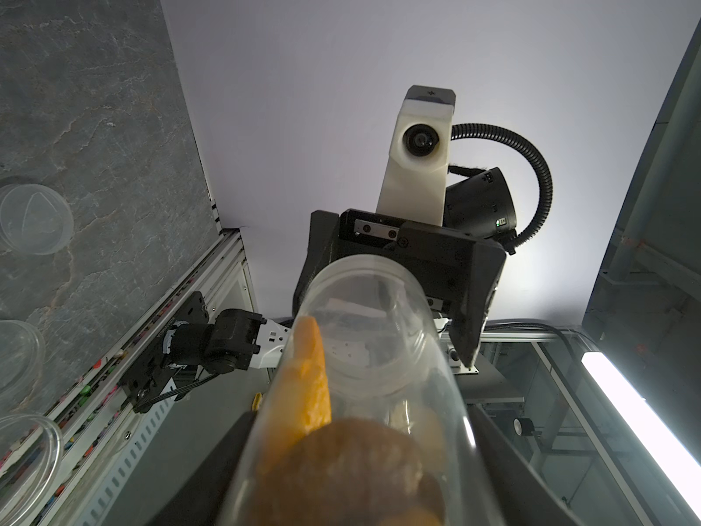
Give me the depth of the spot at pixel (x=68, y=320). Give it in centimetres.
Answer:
32.4 centimetres
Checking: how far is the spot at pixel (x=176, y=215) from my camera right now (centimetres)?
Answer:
49.9 centimetres
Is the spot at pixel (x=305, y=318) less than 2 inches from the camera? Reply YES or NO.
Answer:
NO
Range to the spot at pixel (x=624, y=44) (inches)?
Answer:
20.6 inches
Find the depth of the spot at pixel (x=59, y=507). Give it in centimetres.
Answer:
32.0 centimetres
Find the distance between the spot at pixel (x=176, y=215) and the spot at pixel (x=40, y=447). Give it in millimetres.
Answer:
317 millimetres
